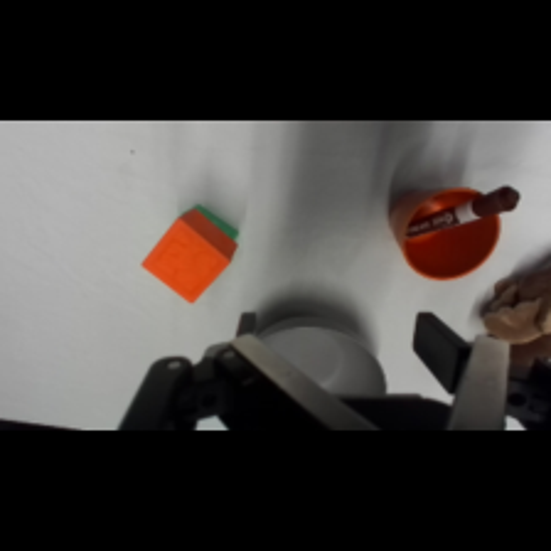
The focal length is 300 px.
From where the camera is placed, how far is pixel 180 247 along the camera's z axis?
0.249 metres

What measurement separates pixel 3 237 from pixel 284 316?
0.361m

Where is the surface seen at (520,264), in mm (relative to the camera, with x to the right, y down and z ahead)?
(272, -17, 332)

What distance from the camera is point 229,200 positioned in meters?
0.330

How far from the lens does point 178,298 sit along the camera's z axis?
382 millimetres

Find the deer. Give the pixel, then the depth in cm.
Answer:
[522, 308], 30.1 cm

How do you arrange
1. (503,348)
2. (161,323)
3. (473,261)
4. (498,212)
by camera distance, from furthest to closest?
(161,323), (473,261), (498,212), (503,348)

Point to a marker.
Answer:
(466,215)

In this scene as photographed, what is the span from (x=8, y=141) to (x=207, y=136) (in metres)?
0.221

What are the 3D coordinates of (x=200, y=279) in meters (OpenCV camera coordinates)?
(-0.067, 0.000, 0.260)

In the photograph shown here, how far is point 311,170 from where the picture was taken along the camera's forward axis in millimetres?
312

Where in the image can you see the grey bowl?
(311, 335)

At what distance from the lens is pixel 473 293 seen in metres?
0.350

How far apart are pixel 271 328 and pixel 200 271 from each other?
4.51 inches

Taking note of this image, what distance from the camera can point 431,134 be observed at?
0.955ft

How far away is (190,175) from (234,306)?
0.534 ft

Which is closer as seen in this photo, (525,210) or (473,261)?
(473,261)

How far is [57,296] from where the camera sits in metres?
0.394

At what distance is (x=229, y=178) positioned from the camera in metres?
0.321
